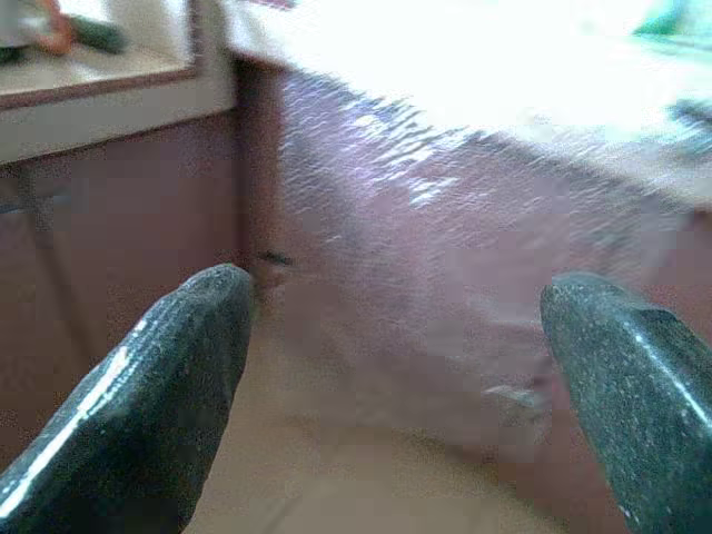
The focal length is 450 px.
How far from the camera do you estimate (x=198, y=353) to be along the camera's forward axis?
70 millimetres

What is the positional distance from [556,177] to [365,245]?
0.959 ft

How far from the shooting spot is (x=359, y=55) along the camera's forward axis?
57.3 centimetres

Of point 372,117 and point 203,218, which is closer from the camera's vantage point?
point 372,117

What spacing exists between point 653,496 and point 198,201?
0.862 metres

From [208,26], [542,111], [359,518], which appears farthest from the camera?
[359,518]

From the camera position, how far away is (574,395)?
87 millimetres

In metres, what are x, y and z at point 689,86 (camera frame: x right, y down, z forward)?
(0.317, -0.167, 0.421)

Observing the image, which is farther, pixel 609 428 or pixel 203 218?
pixel 203 218

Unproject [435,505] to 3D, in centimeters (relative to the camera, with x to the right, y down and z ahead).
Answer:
(15.0, 45.6, 83.4)

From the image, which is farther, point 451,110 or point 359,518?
point 359,518

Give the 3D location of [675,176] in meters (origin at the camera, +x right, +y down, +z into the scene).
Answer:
(0.308, -0.083, 0.427)

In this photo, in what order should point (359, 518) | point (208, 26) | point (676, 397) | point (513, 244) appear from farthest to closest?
point (359, 518), point (208, 26), point (513, 244), point (676, 397)

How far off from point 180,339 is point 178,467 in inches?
0.77

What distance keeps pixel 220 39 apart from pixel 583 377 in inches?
29.88

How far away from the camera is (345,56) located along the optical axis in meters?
0.587

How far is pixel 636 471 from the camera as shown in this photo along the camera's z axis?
0.071m

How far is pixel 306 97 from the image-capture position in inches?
25.81

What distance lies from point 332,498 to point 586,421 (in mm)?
861

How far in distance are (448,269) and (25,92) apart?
568 mm

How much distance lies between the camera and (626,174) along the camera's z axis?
0.450 meters

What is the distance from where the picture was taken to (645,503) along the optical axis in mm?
69

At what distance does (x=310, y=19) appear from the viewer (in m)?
0.621
